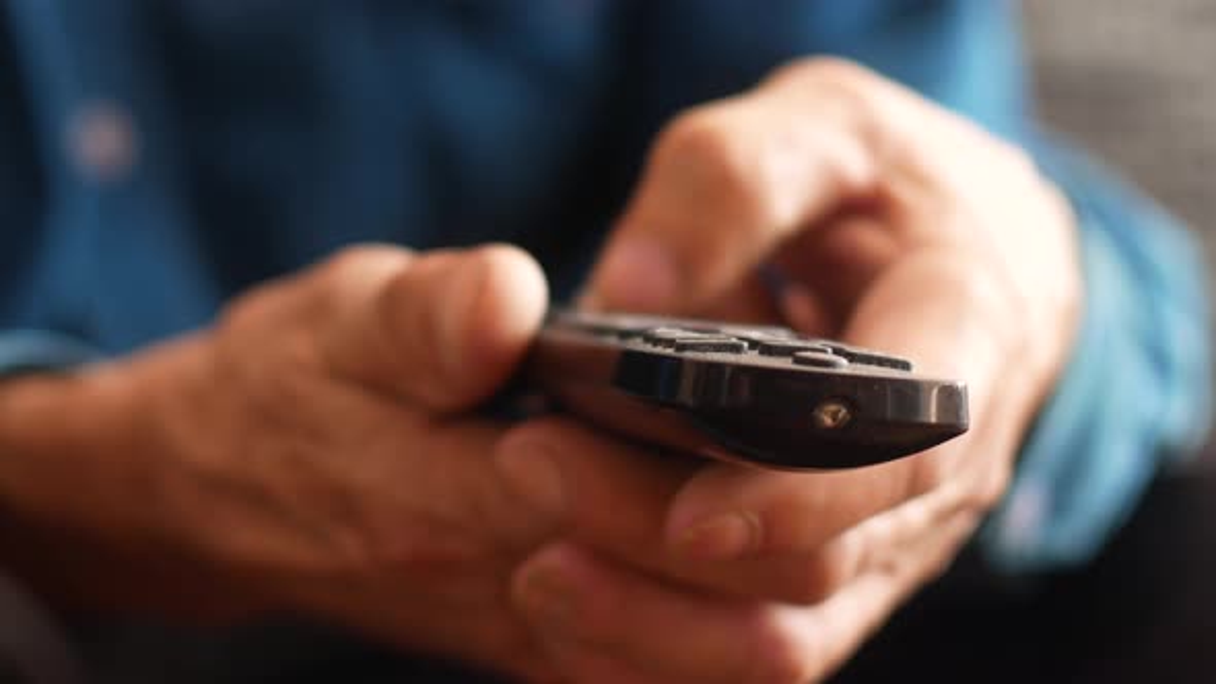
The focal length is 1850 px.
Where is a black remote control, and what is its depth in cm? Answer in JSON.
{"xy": [742, 390], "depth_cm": 30.1}
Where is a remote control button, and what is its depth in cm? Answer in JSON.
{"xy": [870, 357], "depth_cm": 31.2}
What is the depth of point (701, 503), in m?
0.357
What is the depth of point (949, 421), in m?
0.306
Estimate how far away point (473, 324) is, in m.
0.405
